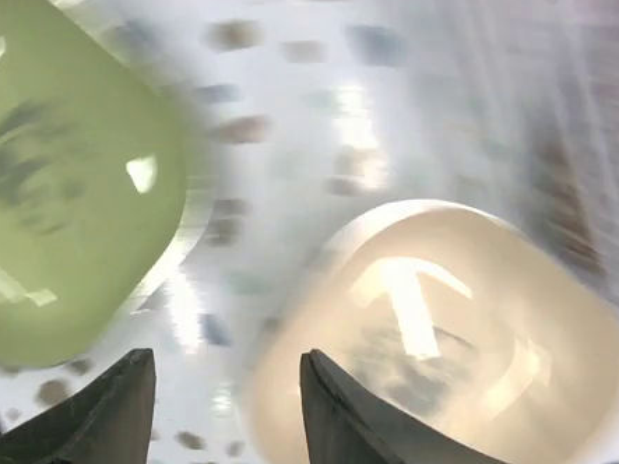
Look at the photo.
the green plate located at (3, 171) L/R of the jaws = left
forward gap from the fingertips along the gripper's pointing direction to the green plate (cm) = 12.4
